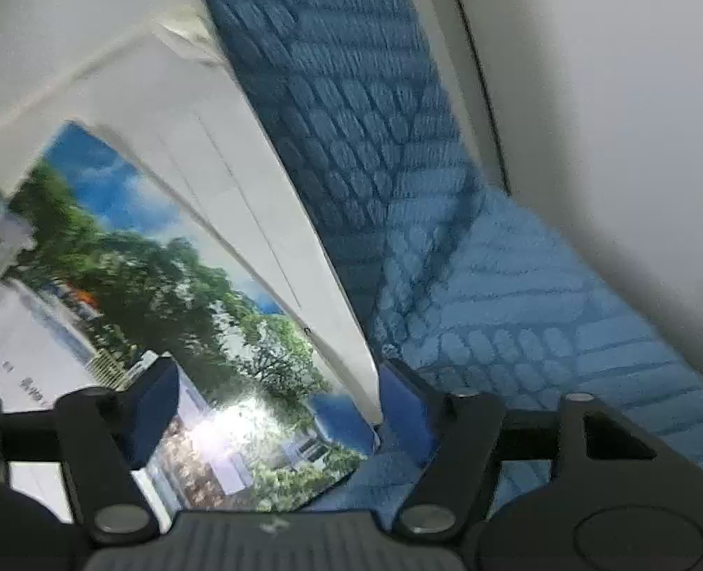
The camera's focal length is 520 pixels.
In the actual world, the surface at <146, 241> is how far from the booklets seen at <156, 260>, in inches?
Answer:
~0.3 in.
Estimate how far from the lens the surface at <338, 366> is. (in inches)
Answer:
~7.7 in.
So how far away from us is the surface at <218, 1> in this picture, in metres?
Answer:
~0.148 m.
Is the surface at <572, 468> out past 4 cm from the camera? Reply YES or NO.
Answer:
YES.
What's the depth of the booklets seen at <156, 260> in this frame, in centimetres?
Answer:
~17.0 cm.
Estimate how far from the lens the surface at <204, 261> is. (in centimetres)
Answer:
~17.5 cm.
